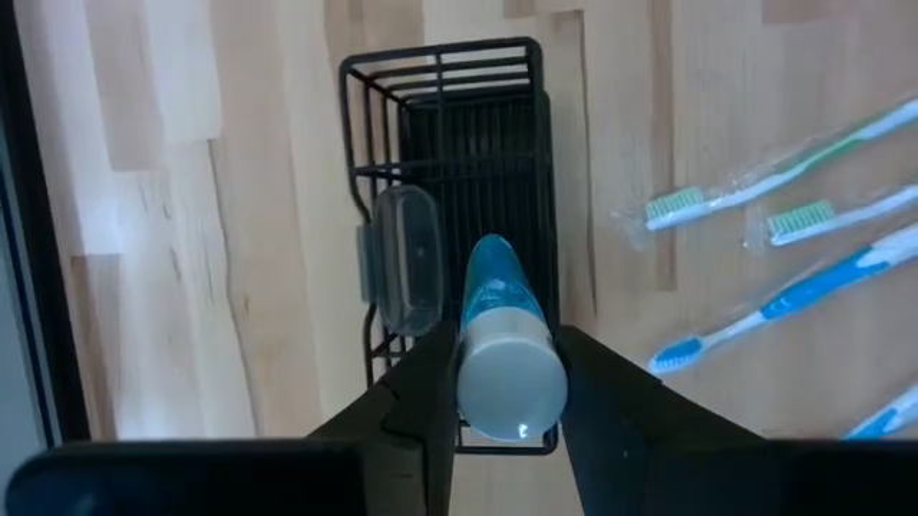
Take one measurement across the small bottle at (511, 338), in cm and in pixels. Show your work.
Actual size ≈ 1.8 cm
Edge pixels: (461, 338), (551, 338)
Size in the image = 551 - 461 = 90 px
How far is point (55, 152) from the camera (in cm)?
30.7
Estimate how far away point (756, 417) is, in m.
0.259
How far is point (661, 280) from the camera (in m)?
0.262
